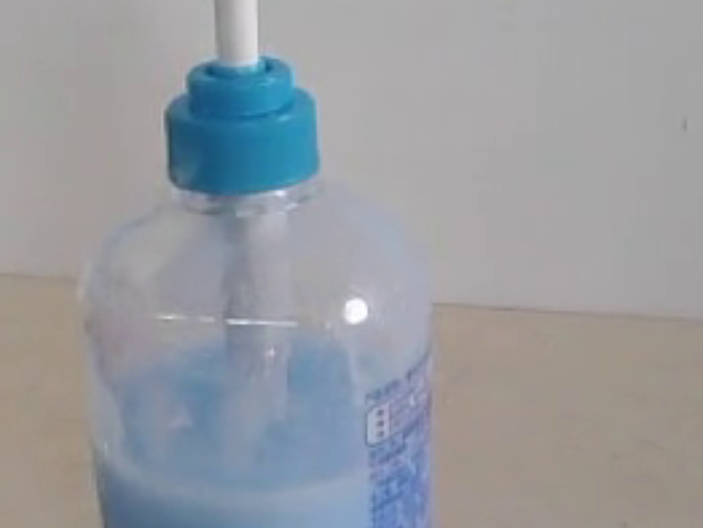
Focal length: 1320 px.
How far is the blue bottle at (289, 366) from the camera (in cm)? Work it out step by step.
Physical span: about 7.9 cm
Edge pixels: (91, 391), (426, 350)
Span in the image = sqrt((426 - 91)^2 + (391 - 350)^2) = 337 px
Depth = focal length * physical span / span in the image = 1320 * 7.9 / 337 = 30.9 cm
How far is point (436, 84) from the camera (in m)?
0.628
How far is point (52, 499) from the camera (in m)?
0.550
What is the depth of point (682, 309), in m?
0.644
